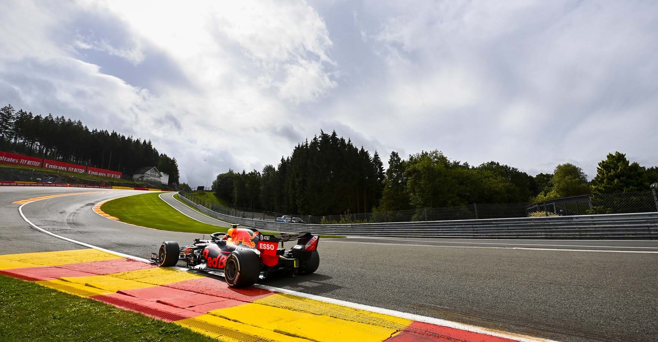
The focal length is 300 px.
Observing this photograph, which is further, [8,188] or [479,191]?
[479,191]

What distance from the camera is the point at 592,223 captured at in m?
12.5

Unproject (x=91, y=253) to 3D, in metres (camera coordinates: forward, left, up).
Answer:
(9.32, 7.18, -2.52)

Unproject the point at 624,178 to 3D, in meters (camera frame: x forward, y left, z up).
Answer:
(31.59, -32.11, -0.83)

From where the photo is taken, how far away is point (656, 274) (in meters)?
4.82

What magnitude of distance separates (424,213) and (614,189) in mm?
27215

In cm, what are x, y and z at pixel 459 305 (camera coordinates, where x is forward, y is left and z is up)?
(397, -175, -181)

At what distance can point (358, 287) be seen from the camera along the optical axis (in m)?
5.22

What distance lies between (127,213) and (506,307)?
119ft

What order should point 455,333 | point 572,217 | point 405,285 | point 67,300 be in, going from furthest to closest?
point 572,217, point 405,285, point 67,300, point 455,333

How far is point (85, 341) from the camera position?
282 cm

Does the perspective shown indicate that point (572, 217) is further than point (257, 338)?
Yes

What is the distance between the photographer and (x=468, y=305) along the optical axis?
156 inches

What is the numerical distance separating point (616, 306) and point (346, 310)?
331 cm

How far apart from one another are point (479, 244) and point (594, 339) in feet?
29.7

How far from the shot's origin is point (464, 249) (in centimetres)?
963

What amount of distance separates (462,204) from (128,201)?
48.5 metres

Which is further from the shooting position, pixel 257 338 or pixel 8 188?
pixel 8 188

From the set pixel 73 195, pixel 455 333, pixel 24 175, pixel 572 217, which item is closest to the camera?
pixel 455 333

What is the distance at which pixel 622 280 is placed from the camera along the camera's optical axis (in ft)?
15.2

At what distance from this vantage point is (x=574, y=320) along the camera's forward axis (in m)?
3.24

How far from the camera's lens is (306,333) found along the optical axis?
124 inches

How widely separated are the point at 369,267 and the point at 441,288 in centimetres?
234
